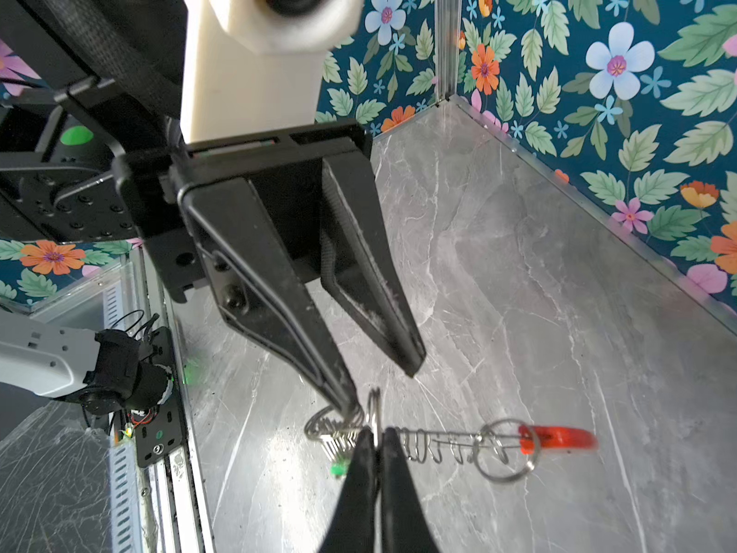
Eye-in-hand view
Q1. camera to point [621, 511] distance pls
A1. 13.5in

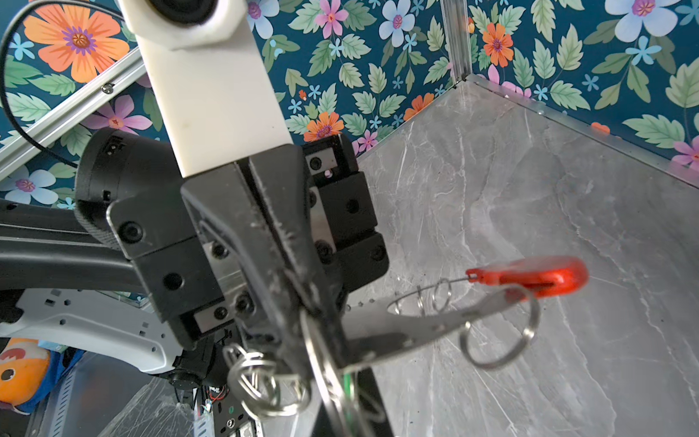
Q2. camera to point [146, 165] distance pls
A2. 6.8in

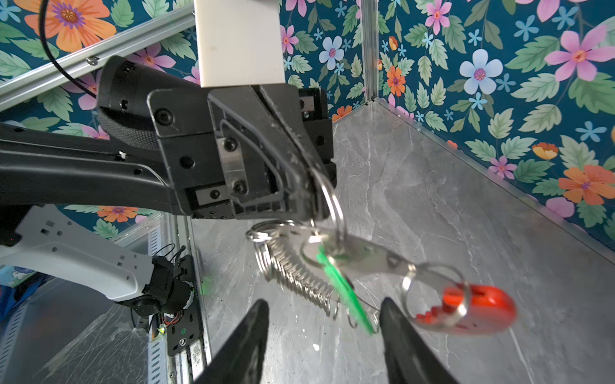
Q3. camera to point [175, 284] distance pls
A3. 18.3in

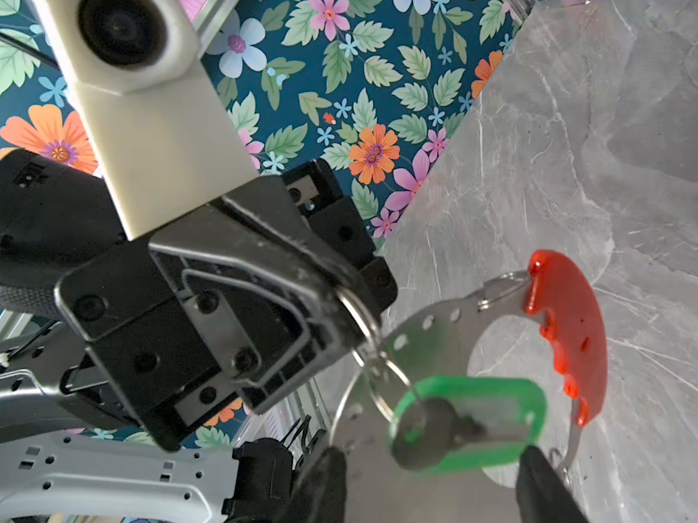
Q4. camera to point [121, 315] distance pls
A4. 5.7in

